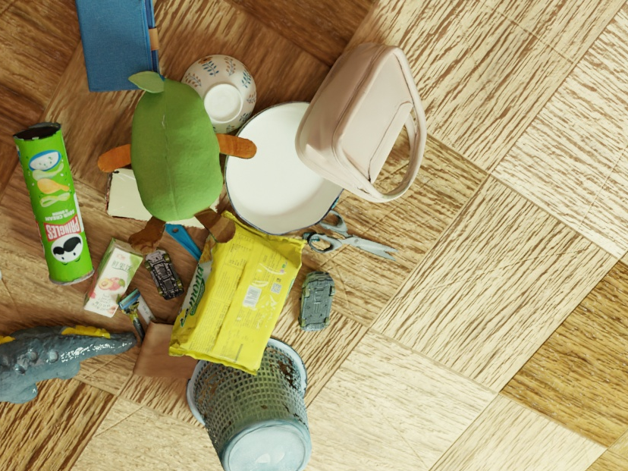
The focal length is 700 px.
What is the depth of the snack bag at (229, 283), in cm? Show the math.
Endpoints: (231, 213), (174, 356)
True size ≈ 24.6 cm
Size in pixels = sqrt((231 - 174)^2 + (356 - 213)^2) = 154 px
Distance from the camera = focal length * true size / size in pixels = 700 * 24.6 / 154 = 111.8 cm
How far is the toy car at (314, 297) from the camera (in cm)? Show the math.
Endpoints: (320, 271), (314, 331)
True size ≈ 10.5 cm
Size in pixels = sqrt((320 - 314)^2 + (331 - 271)^2) = 60 px
Distance from the camera = focal length * true size / size in pixels = 700 * 10.5 / 60 = 122.5 cm
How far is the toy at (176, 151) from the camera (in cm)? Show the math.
Endpoints: (146, 71), (146, 253)
True size ≈ 25.3 cm
Size in pixels = 253 - 71 = 182 px
Distance from the camera = focal length * true size / size in pixels = 700 * 25.3 / 182 = 97.3 cm
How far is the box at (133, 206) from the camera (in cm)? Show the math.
Endpoints: (106, 212), (203, 227)
True size ≈ 14.8 cm
Size in pixels = sqrt((203 - 106)^2 + (227 - 212)^2) = 98 px
Distance from the camera = focal length * true size / size in pixels = 700 * 14.8 / 98 = 105.7 cm
